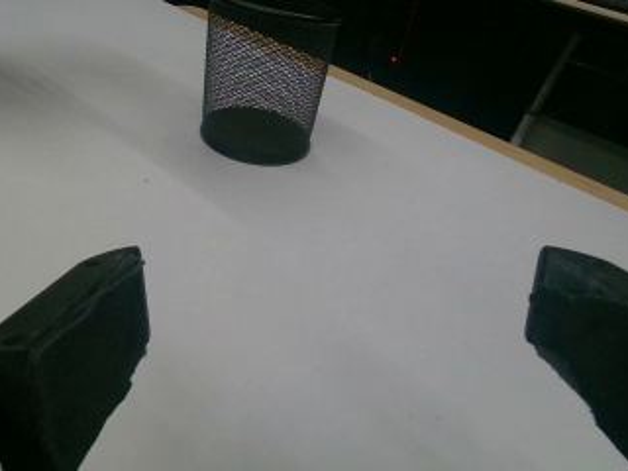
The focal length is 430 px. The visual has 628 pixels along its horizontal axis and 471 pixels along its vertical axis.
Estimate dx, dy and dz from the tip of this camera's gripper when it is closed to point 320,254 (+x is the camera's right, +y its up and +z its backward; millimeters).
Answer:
(-2, -4, -121)

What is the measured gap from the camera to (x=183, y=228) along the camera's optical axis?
22.6 centimetres

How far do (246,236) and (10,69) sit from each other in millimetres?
263

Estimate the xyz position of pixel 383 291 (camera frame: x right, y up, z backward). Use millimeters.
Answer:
(36, -29, -221)

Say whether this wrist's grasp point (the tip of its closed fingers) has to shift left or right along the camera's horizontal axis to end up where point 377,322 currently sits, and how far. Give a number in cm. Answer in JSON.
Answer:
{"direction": "right", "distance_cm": 2.5}

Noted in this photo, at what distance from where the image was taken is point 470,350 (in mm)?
202

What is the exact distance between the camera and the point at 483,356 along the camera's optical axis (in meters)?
0.201

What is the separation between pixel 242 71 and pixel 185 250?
0.396 ft

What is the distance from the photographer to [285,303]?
20.0 centimetres

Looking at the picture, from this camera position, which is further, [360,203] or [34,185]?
[360,203]

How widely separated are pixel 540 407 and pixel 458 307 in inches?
2.27

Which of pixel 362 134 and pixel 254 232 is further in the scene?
pixel 362 134

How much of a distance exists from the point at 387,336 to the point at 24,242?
175 millimetres

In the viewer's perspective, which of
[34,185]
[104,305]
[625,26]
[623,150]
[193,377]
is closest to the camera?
[104,305]

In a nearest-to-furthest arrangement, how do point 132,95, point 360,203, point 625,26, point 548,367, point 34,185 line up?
point 548,367, point 34,185, point 360,203, point 132,95, point 625,26

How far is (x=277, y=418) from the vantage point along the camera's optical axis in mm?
155

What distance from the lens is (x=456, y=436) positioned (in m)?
0.165

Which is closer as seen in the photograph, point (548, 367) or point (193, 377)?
point (193, 377)

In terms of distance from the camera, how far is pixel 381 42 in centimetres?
194.4

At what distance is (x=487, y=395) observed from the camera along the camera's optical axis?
184mm

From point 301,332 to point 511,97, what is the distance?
5.403 feet

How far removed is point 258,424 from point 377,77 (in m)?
2.089

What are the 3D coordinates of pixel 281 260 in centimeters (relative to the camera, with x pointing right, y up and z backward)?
(-1.7, -1.3, -22.2)

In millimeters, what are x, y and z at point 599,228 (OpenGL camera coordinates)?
(218, 5, -332)

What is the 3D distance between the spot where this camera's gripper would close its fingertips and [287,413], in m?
0.076

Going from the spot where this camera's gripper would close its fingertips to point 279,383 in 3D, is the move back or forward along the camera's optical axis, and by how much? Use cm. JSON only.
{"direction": "forward", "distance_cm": 5.4}

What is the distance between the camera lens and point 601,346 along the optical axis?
0.073m
